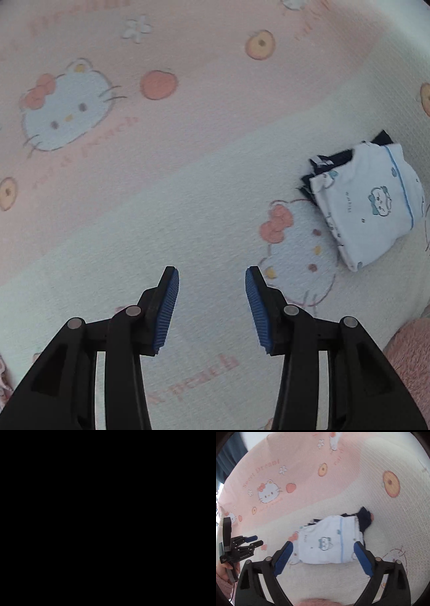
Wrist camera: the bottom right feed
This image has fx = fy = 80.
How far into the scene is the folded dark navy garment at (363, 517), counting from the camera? 0.274 m
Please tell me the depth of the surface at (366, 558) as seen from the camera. 0.064 m
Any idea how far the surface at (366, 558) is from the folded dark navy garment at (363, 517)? 0.242 m
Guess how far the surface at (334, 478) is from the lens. 0.388 m
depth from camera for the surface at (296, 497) 0.461 m
